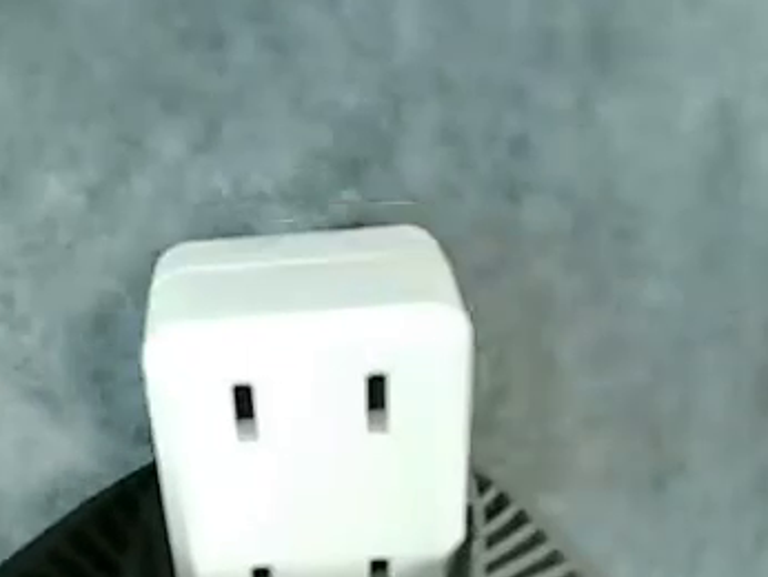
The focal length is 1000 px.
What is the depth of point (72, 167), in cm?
9.4
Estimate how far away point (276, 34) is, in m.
0.089
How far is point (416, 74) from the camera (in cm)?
9.2
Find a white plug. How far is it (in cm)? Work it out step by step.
Location: (309, 358)
Edge pixels: (161, 477), (467, 453)
Span in the image = √((467 - 161)² + (477 - 453)²) = 307 px
Physical span ≈ 3.1 cm
Depth = focal length × physical span / span in the image = 1000 × 3.1 / 307 = 10.1 cm
